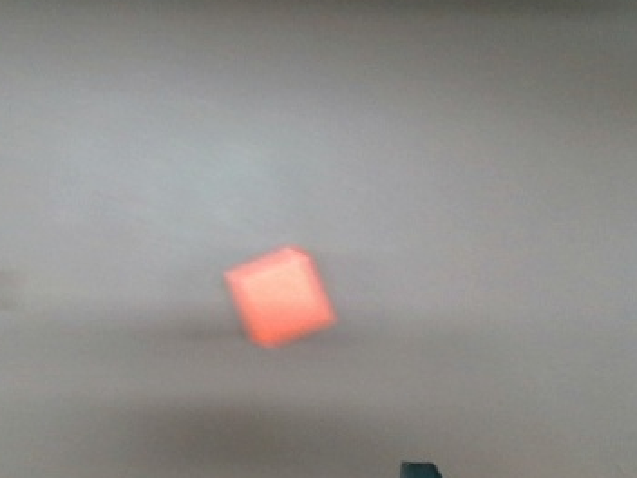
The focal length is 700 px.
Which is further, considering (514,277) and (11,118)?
(514,277)

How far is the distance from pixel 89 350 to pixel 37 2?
252 millimetres

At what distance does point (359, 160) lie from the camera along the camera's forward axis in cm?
51.3

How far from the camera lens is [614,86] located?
0.540 meters

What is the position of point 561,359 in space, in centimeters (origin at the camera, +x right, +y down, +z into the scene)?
(17.5, 8.7, 53.4)

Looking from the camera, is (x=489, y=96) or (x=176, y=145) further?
(x=489, y=96)

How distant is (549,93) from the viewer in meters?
0.533

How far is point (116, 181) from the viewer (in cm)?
48.8

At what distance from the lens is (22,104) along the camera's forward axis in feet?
1.569

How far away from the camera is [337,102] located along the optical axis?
20.10 inches

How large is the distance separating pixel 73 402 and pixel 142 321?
0.246ft

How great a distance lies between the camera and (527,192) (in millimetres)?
531

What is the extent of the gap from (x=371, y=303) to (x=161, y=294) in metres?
0.151

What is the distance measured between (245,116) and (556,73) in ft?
0.762

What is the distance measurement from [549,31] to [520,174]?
0.109 m

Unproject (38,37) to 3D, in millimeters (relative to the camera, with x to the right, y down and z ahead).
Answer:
(-201, -145, 479)

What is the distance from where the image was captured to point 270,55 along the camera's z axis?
503 millimetres

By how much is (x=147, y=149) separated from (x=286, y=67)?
11.7 centimetres

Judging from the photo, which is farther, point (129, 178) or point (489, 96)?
point (489, 96)

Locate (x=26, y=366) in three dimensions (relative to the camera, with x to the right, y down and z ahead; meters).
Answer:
(-0.207, 0.091, 0.479)

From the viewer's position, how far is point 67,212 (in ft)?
1.585
